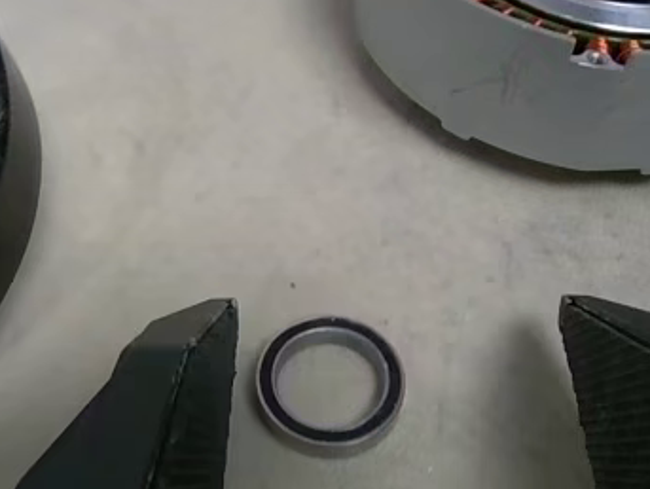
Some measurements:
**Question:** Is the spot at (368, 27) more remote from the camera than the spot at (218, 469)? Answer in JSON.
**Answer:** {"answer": true}

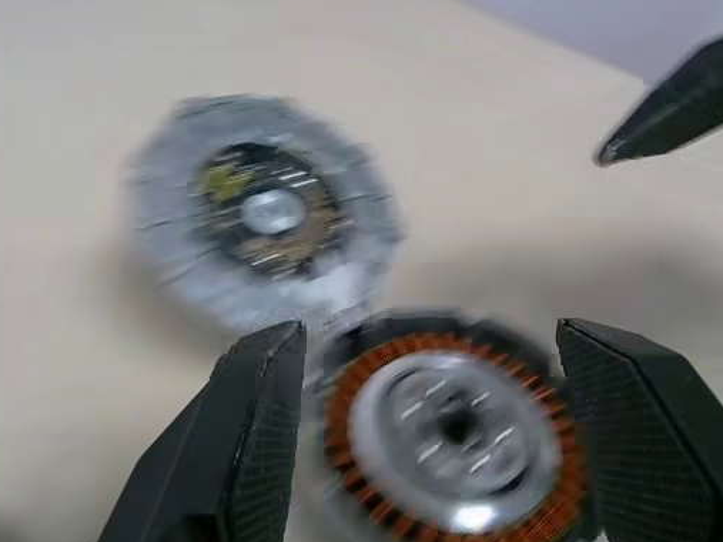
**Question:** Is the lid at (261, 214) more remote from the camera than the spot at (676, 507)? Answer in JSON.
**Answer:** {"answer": true}

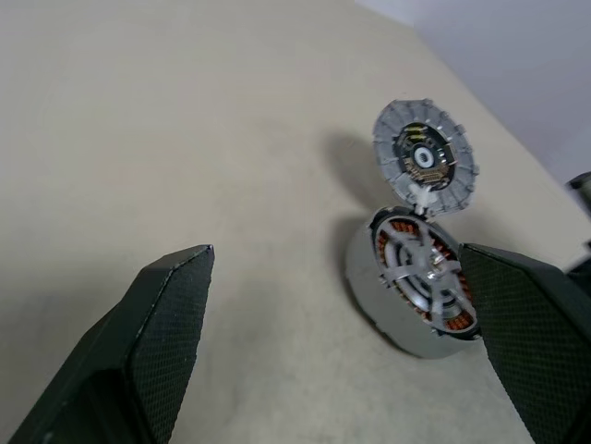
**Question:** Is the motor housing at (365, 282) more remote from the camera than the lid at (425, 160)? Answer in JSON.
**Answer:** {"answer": false}

